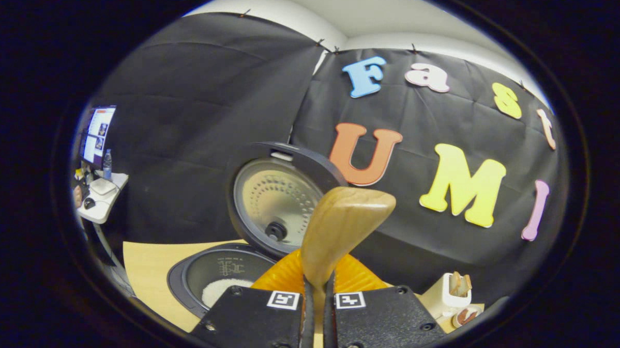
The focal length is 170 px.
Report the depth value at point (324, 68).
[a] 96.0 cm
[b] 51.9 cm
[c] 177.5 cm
[a] 96.0 cm

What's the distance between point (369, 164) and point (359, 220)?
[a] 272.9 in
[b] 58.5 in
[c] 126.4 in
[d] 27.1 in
[d] 27.1 in

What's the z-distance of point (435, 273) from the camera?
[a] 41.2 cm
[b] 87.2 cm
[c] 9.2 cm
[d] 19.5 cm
[a] 41.2 cm

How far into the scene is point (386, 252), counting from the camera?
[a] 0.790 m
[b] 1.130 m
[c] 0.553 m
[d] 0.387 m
[c] 0.553 m

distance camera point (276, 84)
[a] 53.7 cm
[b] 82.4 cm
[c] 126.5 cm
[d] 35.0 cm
[b] 82.4 cm

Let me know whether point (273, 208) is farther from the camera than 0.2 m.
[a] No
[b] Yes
[b] Yes

